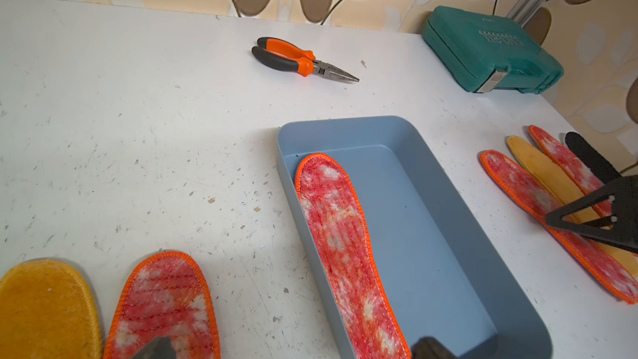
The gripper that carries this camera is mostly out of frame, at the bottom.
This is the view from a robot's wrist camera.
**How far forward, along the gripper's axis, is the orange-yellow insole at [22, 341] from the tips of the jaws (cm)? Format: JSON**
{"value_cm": 4.6}

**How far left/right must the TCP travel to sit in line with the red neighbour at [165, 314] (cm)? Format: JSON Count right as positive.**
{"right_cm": -9.7}

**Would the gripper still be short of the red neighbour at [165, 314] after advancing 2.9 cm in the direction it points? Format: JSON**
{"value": true}

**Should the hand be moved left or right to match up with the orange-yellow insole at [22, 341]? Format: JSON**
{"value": "left"}

